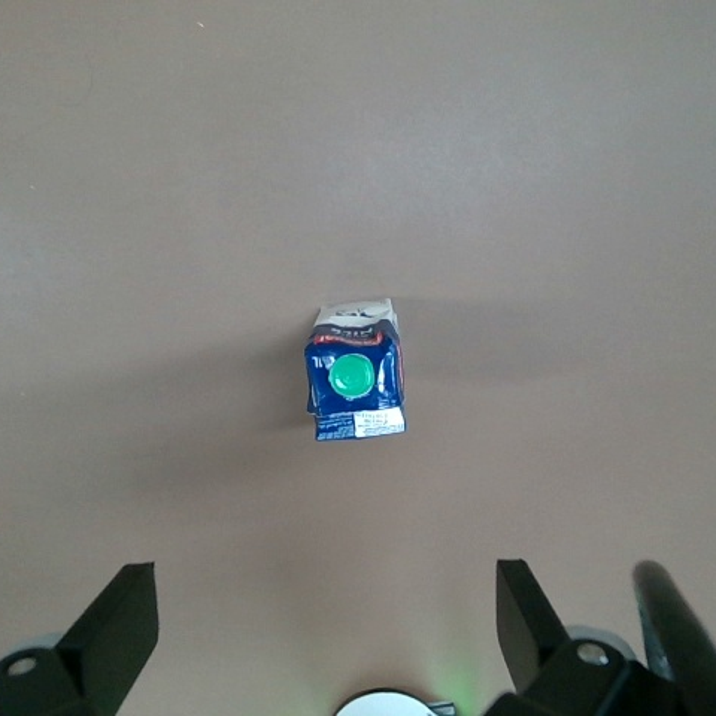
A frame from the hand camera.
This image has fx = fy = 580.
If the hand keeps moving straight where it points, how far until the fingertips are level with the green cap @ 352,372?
That'd be 26.4 cm.
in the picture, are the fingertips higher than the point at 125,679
Yes.
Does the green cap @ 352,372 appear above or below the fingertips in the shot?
In the shot, the green cap @ 352,372 is above the fingertips.
